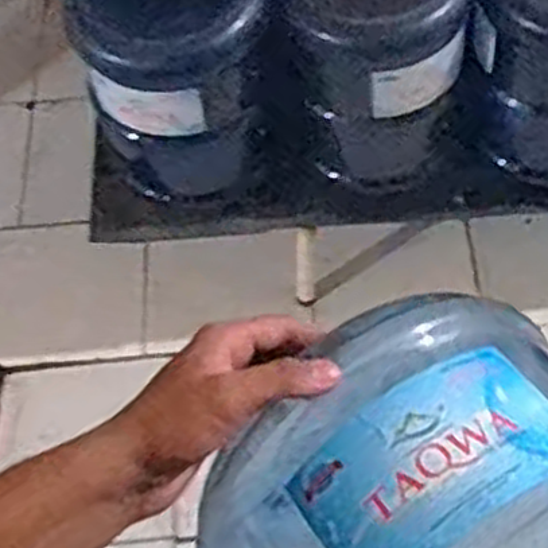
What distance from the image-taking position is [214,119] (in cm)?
127.1

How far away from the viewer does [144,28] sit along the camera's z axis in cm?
119.5

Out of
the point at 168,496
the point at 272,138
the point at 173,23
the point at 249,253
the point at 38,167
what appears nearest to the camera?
the point at 168,496

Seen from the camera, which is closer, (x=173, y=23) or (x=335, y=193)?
(x=173, y=23)

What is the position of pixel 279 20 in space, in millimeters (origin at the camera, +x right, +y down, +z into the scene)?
(6, -316, 1172)

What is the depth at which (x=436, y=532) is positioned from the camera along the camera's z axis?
47.5 cm

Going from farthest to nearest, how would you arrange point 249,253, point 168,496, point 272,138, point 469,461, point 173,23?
1. point 249,253
2. point 272,138
3. point 173,23
4. point 168,496
5. point 469,461

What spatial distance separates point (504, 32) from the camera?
1227mm

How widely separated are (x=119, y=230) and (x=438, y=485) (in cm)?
104.5

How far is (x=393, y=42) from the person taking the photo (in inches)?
47.16

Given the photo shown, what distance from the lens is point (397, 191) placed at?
146.1 cm

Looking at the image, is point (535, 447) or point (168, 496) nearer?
point (535, 447)

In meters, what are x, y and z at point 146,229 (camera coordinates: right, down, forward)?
(-0.189, -0.069, 1.456)

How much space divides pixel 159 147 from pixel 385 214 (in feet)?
1.23

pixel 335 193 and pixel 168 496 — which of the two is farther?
pixel 335 193

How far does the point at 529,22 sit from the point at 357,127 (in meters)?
0.29

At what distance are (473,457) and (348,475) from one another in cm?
6.6

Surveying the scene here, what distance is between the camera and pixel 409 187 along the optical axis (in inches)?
57.35

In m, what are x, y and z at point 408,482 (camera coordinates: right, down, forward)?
(0.069, 0.104, 0.499)

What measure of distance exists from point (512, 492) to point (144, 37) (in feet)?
2.82

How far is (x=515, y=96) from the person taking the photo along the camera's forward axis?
1.31 meters

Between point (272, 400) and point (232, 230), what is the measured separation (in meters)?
0.98

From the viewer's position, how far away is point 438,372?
53.1 cm
